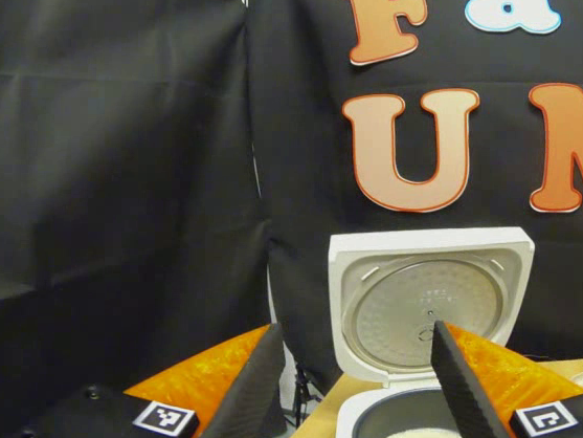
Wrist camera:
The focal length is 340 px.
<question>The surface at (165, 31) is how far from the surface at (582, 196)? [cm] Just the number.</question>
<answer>105.0</answer>
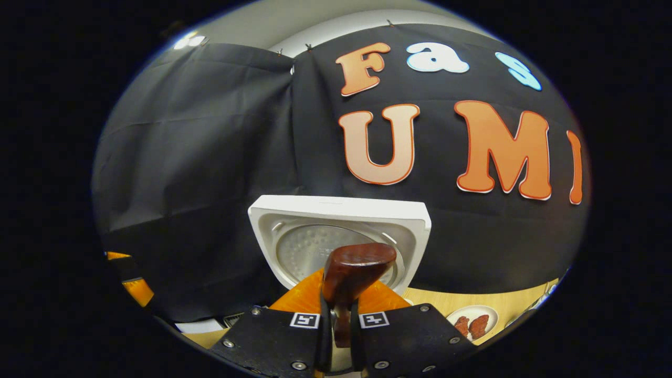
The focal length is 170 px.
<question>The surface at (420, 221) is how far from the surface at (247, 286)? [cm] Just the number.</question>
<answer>79.7</answer>
